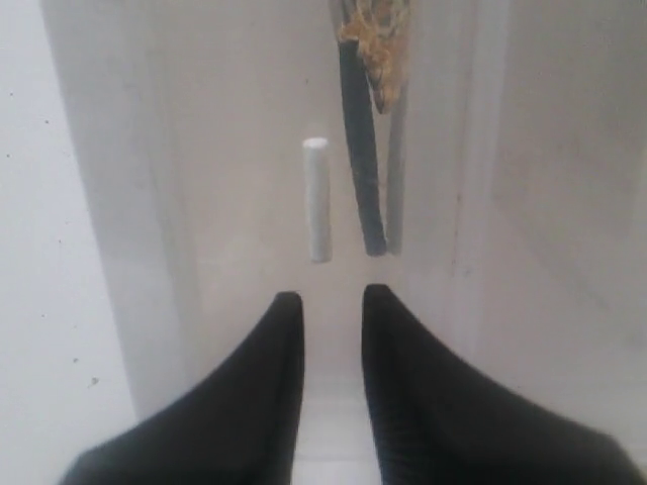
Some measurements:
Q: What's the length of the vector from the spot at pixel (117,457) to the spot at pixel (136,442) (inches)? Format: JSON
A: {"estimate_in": 0.2}
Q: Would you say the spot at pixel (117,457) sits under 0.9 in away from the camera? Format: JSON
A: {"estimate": false}
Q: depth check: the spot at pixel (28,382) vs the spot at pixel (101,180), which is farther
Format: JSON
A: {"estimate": "spot at pixel (28,382)"}
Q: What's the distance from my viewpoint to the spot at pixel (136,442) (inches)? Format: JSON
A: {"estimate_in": 2.3}
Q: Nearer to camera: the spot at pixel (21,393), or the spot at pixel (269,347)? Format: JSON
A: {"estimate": "spot at pixel (269,347)"}
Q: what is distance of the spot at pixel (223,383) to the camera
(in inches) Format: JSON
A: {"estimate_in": 3.0}
